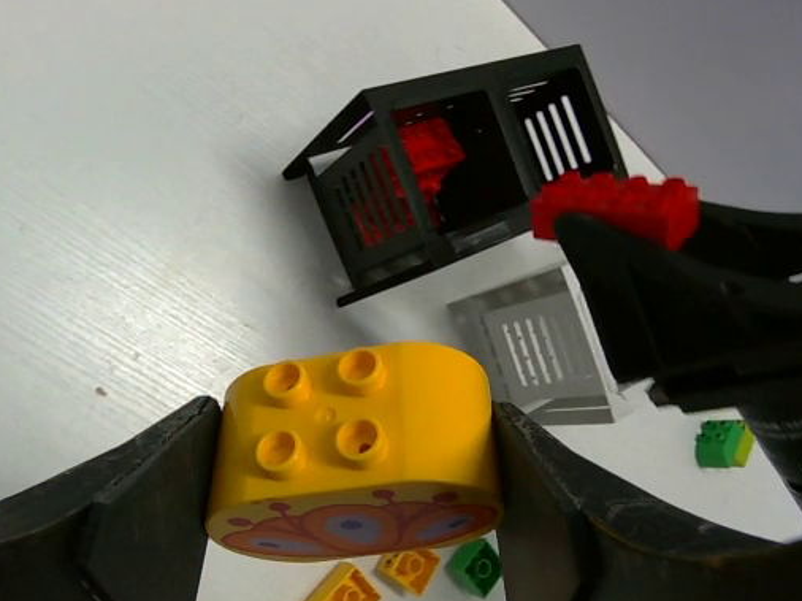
If you ran a tape measure from the lens to each object, which of the rounded orange-yellow lego at <354, 435> or the red lego at <614, 205> would give the smaller reading? the rounded orange-yellow lego
If the gripper always grabs whichever remaining object is closest to the camera, would it grab the rounded orange-yellow lego at <354, 435> later than the red lego at <614, 205>? no
Tapping the red lego at <614, 205> on its right side as the camera sees it: will that move the red lego at <614, 205> away from the rounded orange-yellow lego at <354, 435>? no
Someone behind the camera is looking at the red lego at <614, 205>. Which way should they turn their head to see the rounded orange-yellow lego at <354, 435>, right or left? left
